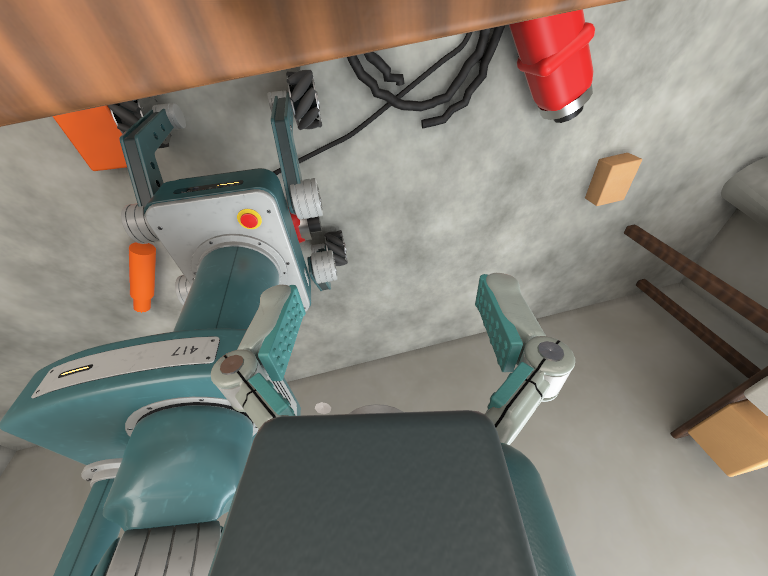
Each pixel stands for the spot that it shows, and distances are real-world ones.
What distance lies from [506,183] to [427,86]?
1.667 feet

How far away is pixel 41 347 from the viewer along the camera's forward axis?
4.293 feet

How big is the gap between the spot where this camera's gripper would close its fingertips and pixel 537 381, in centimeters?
6.1

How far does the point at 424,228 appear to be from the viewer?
1289 millimetres

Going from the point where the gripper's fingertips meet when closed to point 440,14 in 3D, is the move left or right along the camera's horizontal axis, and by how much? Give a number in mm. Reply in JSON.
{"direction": "right", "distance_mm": 37}

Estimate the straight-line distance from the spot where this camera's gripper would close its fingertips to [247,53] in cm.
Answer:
19.6

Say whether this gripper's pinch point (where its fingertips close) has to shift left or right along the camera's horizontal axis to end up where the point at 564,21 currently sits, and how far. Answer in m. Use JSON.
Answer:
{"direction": "right", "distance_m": 0.460}

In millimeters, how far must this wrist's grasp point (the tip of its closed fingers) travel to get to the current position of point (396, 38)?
195

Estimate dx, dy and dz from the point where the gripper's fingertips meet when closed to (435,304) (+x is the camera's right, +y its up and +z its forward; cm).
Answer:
(28.3, -8.9, 152.4)

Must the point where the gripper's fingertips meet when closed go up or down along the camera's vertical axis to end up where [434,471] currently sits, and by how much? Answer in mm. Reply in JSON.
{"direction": "down", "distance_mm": 19}

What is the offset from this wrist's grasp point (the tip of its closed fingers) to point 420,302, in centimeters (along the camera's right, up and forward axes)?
(19.5, -7.6, 148.8)

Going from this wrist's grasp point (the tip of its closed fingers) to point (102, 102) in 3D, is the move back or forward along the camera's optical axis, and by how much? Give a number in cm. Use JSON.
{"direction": "forward", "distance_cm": 7.9}

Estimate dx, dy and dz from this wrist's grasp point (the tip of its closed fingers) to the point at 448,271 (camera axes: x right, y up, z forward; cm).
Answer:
(32.2, 8.5, 137.3)

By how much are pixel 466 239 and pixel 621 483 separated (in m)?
1.25

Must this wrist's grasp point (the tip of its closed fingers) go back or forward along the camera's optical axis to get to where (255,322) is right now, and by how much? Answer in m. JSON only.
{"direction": "back", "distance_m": 0.018}

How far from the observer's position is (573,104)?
912 millimetres

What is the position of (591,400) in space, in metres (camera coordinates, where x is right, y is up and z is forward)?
(1.073, -0.582, 1.541)

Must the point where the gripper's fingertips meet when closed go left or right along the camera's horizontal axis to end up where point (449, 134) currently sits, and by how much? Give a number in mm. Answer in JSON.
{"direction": "right", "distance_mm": 228}

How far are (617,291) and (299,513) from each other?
2418 mm

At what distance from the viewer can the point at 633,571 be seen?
43.30 inches
